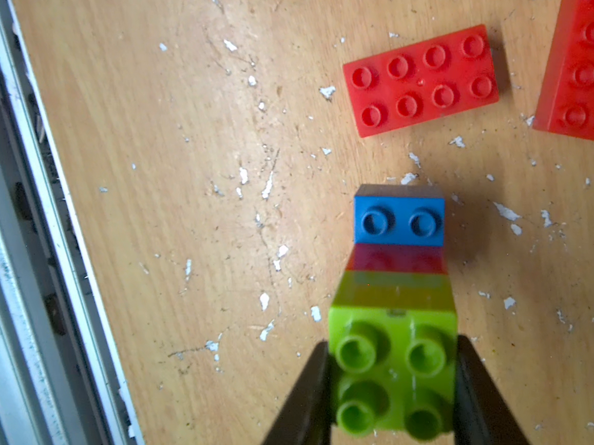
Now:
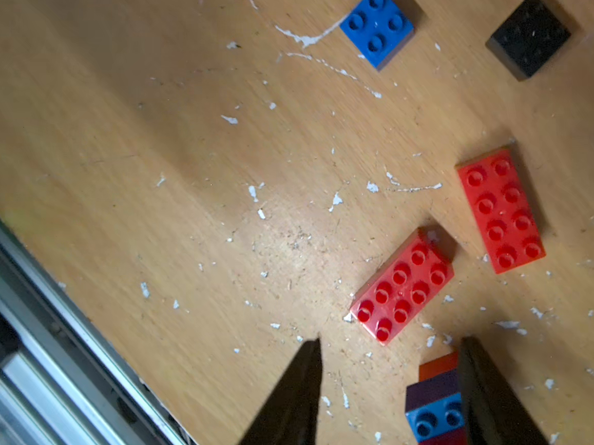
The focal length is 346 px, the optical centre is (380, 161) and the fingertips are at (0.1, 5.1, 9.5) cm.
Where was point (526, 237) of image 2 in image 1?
out of view
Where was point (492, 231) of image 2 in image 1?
[578, 75]
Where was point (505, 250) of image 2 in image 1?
[579, 107]
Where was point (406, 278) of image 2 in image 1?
[439, 66]
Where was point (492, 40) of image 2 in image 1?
out of view
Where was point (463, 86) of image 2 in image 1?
out of view
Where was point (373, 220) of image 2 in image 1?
out of view
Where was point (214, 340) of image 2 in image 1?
[140, 16]
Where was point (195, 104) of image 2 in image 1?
out of view
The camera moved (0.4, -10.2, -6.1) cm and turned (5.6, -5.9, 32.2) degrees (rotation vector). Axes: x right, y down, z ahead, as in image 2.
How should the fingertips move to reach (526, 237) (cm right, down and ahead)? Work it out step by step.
In image 1: out of view, so can't triangulate
Depth by eye ≈ 20.0 cm
Right of the camera ≈ 8.4 cm
Down from the camera ≈ 4.1 cm
Offset = (right, down, depth) - fingertips = (8.4, 4.1, 20.0) - (0.1, 5.1, 9.5) = (8.3, -1.0, 10.5) cm
Between the fingers? no
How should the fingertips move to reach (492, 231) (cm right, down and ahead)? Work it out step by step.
In image 1: (578, 75)
Lens distortion: small
Corrected for the turn = (578, 75) rotated by (-5.6, 5.9, -32.2) degrees = (548, 1)
Disparity in y = 1 - 231 = -230 px
Pixels from centre = 1 - 161 = -160 px
Depth = (focal length * move down - pixels from centre * move ahead) / disparity = (346 * (-10.2) - (-160) * (-6.1)) / (-230) = (-3529.2 - 976) / (-230) = -4505.2 / (-230) = 19.6 cm
Right of the camera ≈ 6.3 cm
Down from the camera ≈ 3.7 cm
Offset = (right, down, depth) - fingertips = (6.3, 3.7, 19.6) - (0.1, 5.1, 9.5) = (6.2, -1.4, 10.1) cm
Between the fingers? no
